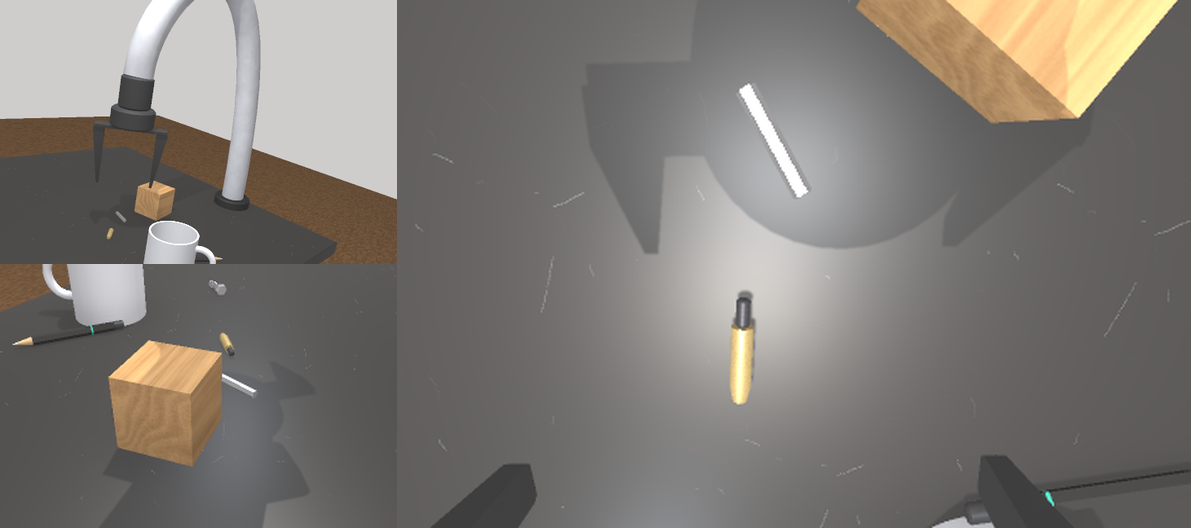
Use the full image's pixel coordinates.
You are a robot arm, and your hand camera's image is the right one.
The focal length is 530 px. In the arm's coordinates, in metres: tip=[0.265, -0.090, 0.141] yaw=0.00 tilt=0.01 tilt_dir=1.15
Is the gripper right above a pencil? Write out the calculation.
Pencil: at (1113, 491)
Going straight down, the gripper lands at: (772, 319)
Gap right in the picture ≈ 0.140 m
Gap up in the picture ≈ -0.078 m
Picture right, in the arm's axes = (cos(yaw), sin(yaw)) = (cos(0.00), sin(0.00)) = (1.000, 0.000)
Picture up, in the arm's axes = (-sin(yaw), cos(yaw)) = (0.000, 1.000)
Move = gap right × picture right + gap up × picture up = 0.140 × (1.000, 0.000) + (-0.078) × (0.000, 1.000) = (0.140, -0.078) m
Goal = tip + move = (0.265, -0.090) + (0.140, -0.078) = (0.405, -0.168) m
Length of the move = √(0.140² + (-0.078)²) = 0.160 m
Lined up (within 0.02 m)? 0.160 ≥ 0.02, so no
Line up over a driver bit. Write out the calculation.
Driver bit: at (773, 139)
Going straight down, the gripper lands at: (772, 319)
Gap right in the picture ≈ 0.003 m
Gap up in the picture ≈ 0.066 m
Picture right, in the arm's axes = (cos(yaw), sin(yaw)) = (cos(0.00), sin(0.00)) = (1.000, 0.000)
Picture up, in the arm's axes = (-sin(yaw), cos(yaw)) = (0.000, 1.000)
Move = gap right × picture right + gap up × picture up = 0.003 × (1.000, 0.000) + 0.066 × (0.000, 1.000) = (0.003, 0.066) m
Goal = tip + move = (0.265, -0.090) + (0.003, 0.066) = (0.268, -0.024) m
Length of the move = √(0.003² + 0.066²) = 0.066 m
Lined up before moving (within 0.02 m)? 0.066 ≥ 0.02, so no
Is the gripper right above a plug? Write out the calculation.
Plug: at (742, 351)
Going straight down, the gripper lands at: (772, 319)
Gap right in the picture ≈ -0.012 m
Gap up in the picture ≈ -0.009 m
Picture right, in the arm's axes = (cos(yaw), sin(yaw)) = (cos(0.00), sin(0.00)) = (1.000, 0.000)
Picture up, in the arm's axes = (-sin(yaw), cos(yaw)) = (0.000, 1.000)
Move = gap right × picture right + gap up × picture up = -0.012 × (1.000, 0.000) + (-0.009) × (0.000, 1.000) = (-0.012, -0.009) m
Goal = tip + move = (0.265, -0.090) + (-0.012, -0.009) = (0.253, -0.099) m
Length of the move = √((-0.012)² + (-0.009)²) = 0.015 m
Lined up (within 0.02 m)? 0.015 < 0.02, so yes
